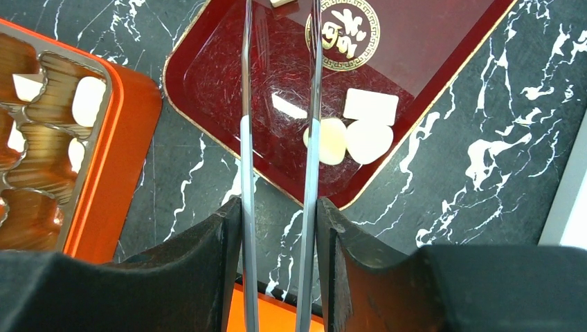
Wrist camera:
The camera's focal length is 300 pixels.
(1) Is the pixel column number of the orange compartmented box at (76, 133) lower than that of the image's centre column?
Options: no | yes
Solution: yes
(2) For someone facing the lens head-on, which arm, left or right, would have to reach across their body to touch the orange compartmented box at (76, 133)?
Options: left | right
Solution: left
